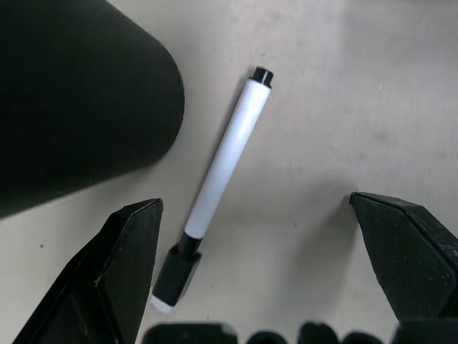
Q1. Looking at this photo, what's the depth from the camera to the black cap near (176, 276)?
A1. 12 centimeters

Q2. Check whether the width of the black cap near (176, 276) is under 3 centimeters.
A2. yep

